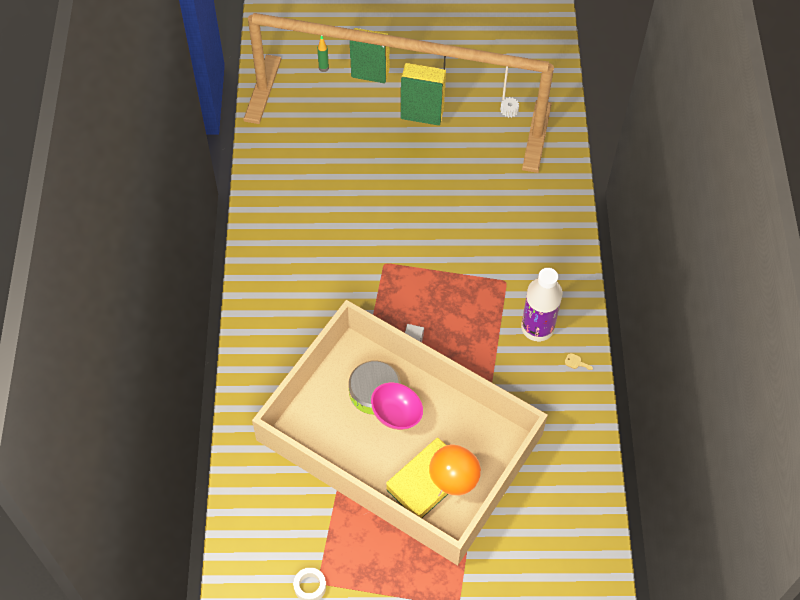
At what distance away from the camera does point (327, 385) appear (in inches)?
82.06

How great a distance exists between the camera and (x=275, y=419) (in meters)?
2.04

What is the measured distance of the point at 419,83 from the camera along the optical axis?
2.23m

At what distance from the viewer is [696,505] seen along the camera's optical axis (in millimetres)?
2373

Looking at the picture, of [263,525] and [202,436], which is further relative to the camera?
[202,436]

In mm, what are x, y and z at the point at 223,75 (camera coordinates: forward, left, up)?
(3531, 491, 624)

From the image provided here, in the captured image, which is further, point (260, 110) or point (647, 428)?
point (647, 428)

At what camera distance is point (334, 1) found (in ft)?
8.26

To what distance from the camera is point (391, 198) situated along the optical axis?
2279 millimetres

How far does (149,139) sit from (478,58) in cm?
64.3

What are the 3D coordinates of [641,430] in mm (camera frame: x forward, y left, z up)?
(2885, -549, -296)

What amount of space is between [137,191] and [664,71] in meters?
1.12

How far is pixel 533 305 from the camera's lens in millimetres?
2044

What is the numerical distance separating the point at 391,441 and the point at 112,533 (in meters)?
0.47

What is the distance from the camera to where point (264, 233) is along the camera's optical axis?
2239 millimetres

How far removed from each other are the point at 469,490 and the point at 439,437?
0.467 feet

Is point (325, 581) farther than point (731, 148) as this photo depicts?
No
